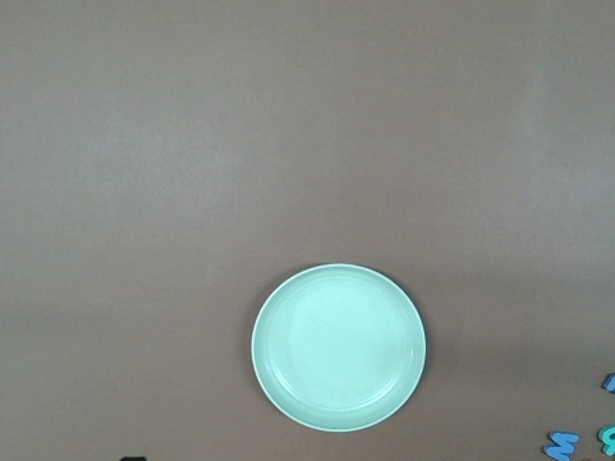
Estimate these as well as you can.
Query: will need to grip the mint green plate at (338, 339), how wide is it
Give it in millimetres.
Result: I'd estimate 198 mm.
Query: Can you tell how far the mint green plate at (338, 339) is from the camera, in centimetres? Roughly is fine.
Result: It's about 59 cm away.
